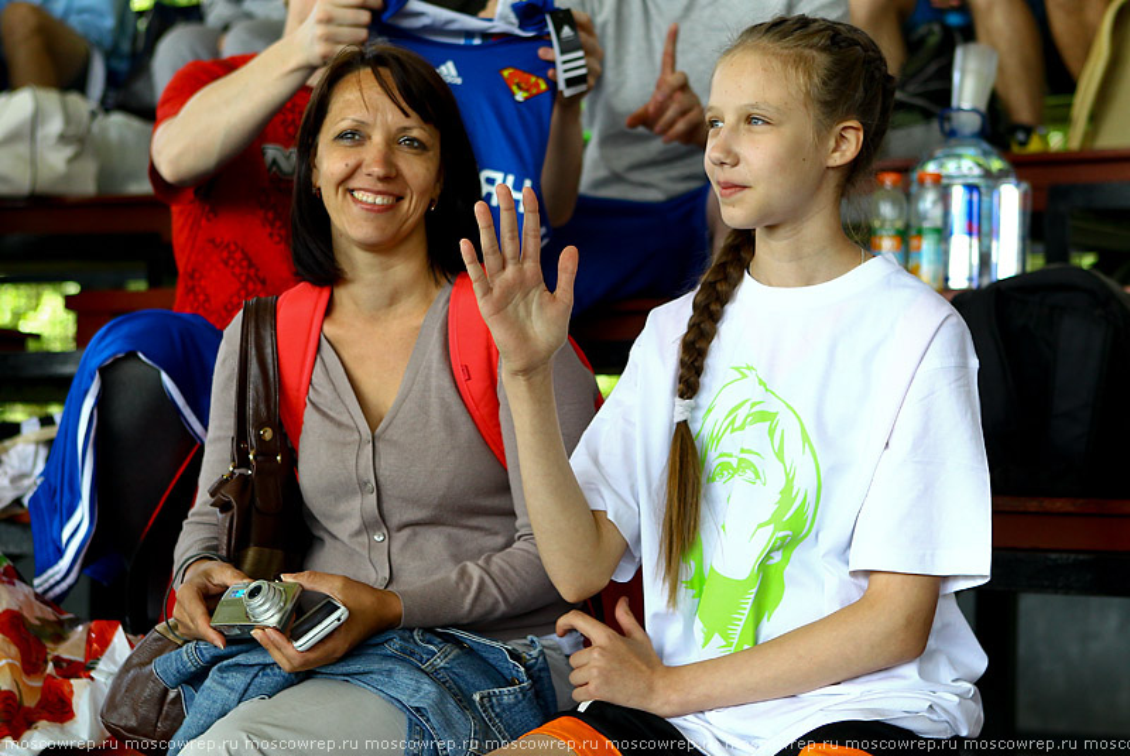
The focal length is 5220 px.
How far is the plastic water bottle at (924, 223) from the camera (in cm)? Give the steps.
Edge pixels: (927, 171), (927, 284)
Real span ≈ 13.5 cm
Apparent span = 284 - 171 = 113 px
Distance = focal length · real span / apparent span = 5220 · 13.5 / 113 = 623.6 cm
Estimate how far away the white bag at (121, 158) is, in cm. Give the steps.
Edge pixels: (121, 112), (121, 196)
Real span ≈ 12.8 cm
Apparent span = 196 - 112 = 84 px
Distance = focal length · real span / apparent span = 5220 · 12.8 / 84 = 795.4 cm
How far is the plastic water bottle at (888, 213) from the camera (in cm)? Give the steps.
Edge pixels: (890, 171), (887, 257)
Real span ≈ 10.4 cm
Apparent span = √((890 - 887)² + (257 - 171)²) = 86 px
Distance = focal length · real span / apparent span = 5220 · 10.4 / 86 = 631.3 cm
